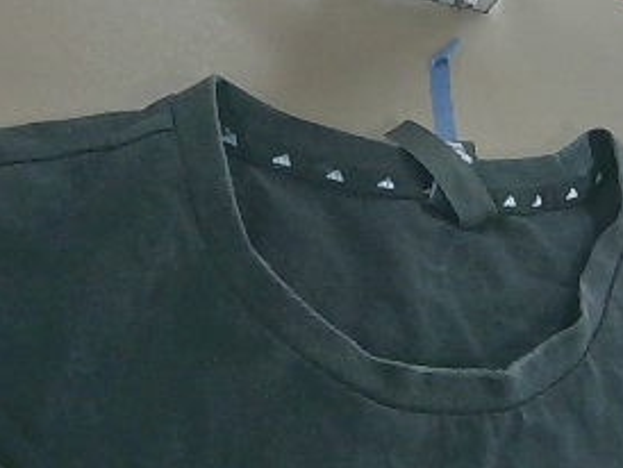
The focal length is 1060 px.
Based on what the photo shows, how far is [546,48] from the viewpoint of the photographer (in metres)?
0.478

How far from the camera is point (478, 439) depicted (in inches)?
14.71

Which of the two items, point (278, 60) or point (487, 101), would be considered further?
point (487, 101)

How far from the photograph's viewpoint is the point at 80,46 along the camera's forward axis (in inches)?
14.79

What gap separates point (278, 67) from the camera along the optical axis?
409 millimetres

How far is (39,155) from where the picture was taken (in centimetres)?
35.0

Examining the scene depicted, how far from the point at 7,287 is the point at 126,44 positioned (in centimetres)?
10.6

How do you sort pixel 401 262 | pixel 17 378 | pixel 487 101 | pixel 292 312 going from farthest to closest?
1. pixel 487 101
2. pixel 401 262
3. pixel 292 312
4. pixel 17 378

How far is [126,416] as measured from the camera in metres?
0.326

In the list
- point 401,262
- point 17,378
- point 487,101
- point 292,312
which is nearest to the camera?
point 17,378

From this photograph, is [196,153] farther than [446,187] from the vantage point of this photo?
No

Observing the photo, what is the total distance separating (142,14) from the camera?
39.2 cm

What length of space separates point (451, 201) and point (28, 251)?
159 mm

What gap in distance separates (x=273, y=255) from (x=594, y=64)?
205 millimetres

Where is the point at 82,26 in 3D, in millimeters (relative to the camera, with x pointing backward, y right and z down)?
(-379, -81, -74)

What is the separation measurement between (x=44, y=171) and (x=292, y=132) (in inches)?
3.59

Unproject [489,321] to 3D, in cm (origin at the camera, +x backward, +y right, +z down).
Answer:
(-40.1, 6.8, 3.3)

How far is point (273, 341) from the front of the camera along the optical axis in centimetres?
35.4

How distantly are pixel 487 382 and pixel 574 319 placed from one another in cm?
6.0

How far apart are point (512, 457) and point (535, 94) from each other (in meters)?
0.169

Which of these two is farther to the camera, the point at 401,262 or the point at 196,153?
the point at 401,262

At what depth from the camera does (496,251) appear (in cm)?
41.7

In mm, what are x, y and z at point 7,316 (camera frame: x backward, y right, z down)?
(-324, -91, 25)
